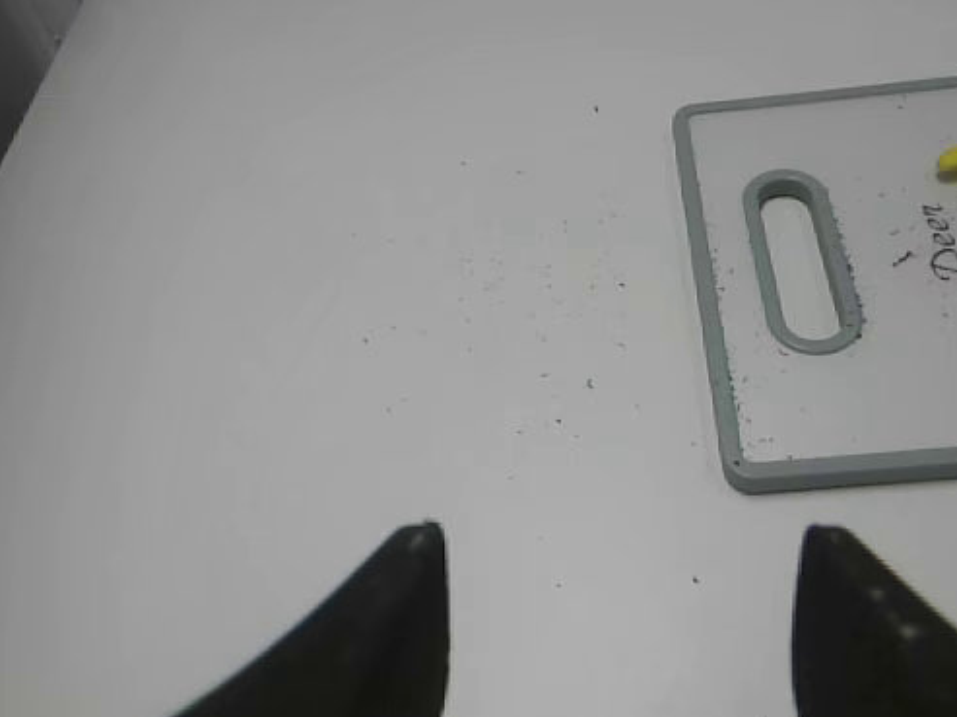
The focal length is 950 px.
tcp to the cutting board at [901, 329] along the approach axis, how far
The cutting board at [901, 329] is 10.9 in ahead.

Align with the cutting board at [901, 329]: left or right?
Right, judging by the image.

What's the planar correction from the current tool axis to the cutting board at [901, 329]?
Shift 4.8 in right and 2.4 in down.

